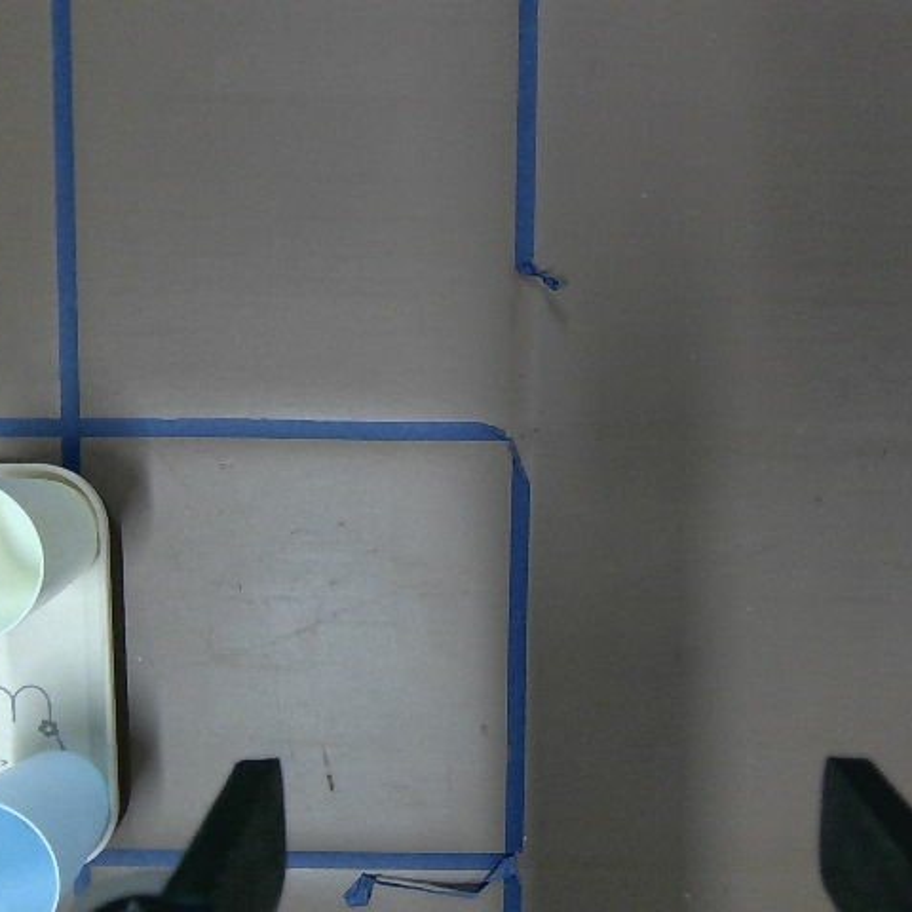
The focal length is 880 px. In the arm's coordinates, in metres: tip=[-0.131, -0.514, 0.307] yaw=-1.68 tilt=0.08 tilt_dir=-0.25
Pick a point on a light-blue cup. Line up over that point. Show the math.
Light-blue cup: at (4, 846)
Going straight down, the gripper lands at: (515, 546)
Offset right in the picture ≈ -0.272 m
Offset up in the picture ≈ -0.150 m
Picture right, in the arm's axes = (cos(yaw), sin(yaw)) = (cos(-1.68), sin(-1.68)) = (-0.109, -0.994)
Picture up, in the arm's axes = (-sin(yaw), cos(yaw)) = (0.994, -0.109)
Move = offset right * picture right + offset up * picture up = -0.272 * (-0.109, -0.994) + (-0.150) * (0.994, -0.109) = (-0.119, 0.287) m
Goal = tip + move = (-0.131, -0.514) + (-0.119, 0.287) = (-0.250, -0.227) m
Distance to move = sqrt((-0.119)^2 + 0.287^2) = 0.311 m
Lined up to begin with (within 0.02 m)? 0.311 >= 0.02, so no
